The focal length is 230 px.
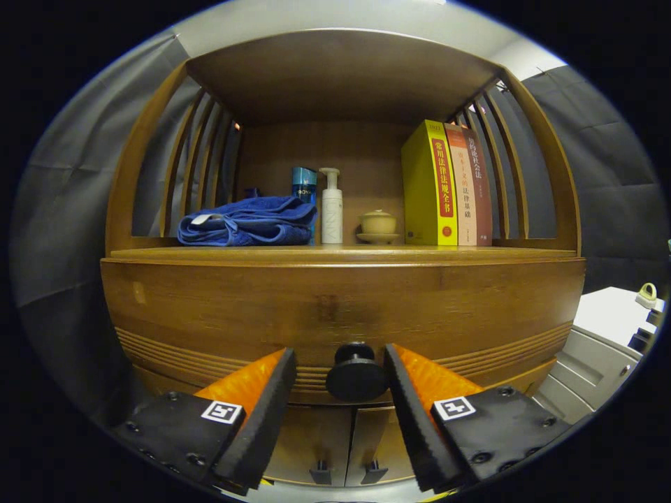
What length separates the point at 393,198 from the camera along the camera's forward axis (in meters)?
0.509

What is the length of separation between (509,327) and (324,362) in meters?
0.166

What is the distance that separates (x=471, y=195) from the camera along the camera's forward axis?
342mm

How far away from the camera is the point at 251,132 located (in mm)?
521

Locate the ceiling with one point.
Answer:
(340, 15)

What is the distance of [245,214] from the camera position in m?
0.271

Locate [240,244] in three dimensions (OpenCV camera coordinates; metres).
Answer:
(-0.115, -0.011, 0.260)

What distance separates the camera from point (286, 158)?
1.696 ft

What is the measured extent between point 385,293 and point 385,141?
51.8cm

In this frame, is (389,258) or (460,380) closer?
(460,380)

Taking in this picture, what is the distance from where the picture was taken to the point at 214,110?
0.355 metres

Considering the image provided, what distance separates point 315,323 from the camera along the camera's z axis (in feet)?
0.507

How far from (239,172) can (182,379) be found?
20.94 inches

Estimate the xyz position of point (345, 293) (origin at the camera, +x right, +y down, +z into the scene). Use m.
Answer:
(0.007, 0.033, 0.155)

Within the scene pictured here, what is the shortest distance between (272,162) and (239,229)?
0.345m

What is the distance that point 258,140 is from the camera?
520 mm

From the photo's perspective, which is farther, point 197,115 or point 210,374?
point 197,115

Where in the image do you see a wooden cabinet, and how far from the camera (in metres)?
(340,300), 0.155 metres
